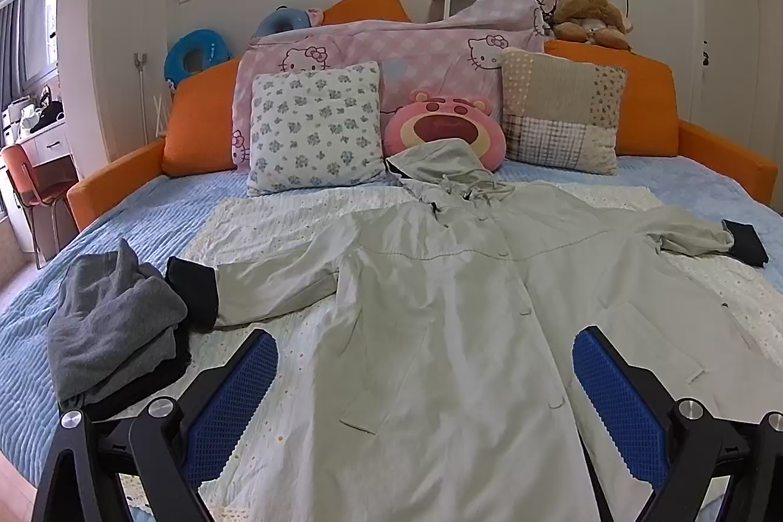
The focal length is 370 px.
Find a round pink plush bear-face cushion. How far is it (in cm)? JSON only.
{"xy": [429, 119], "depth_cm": 101.8}
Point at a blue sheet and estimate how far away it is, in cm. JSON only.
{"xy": [704, 192], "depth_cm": 86.9}
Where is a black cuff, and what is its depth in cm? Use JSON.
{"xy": [193, 281], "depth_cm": 49.2}
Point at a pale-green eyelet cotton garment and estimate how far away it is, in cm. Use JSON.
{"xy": [442, 414], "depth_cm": 33.9}
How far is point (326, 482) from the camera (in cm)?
26.4
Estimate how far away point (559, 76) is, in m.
1.01
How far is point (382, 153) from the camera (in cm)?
105.3
